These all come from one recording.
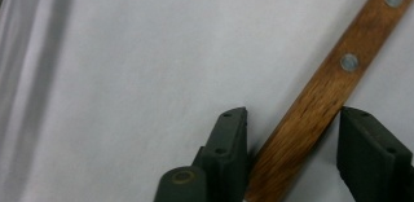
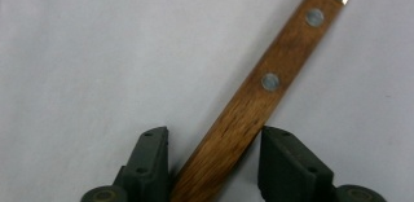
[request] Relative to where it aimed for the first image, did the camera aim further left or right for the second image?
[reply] right
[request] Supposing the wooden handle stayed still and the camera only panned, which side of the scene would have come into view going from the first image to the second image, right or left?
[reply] right
